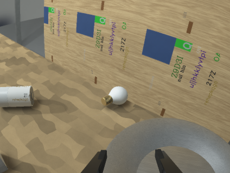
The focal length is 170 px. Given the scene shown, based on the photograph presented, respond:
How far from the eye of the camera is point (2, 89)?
22.8 cm

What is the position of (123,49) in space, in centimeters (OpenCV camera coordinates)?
(3.0, -12.5, 56.3)

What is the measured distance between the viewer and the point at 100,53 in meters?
0.63

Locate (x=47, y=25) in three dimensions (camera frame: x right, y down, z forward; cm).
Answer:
(-34.2, -30.1, 75.6)

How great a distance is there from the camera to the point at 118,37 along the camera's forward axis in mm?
556

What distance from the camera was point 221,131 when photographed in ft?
1.53

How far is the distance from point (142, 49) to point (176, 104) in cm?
21.4

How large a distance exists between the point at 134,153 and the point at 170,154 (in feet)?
0.17

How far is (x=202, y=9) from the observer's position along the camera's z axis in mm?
367

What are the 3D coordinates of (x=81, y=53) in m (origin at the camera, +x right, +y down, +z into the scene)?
(-0.144, -0.140, 0.690)

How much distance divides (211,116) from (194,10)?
0.33 metres

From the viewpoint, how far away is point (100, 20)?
56.8 centimetres

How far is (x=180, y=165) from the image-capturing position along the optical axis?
189mm

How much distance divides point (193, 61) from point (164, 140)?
0.31m

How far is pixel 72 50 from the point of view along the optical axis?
0.72 metres

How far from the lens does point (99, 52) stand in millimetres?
630
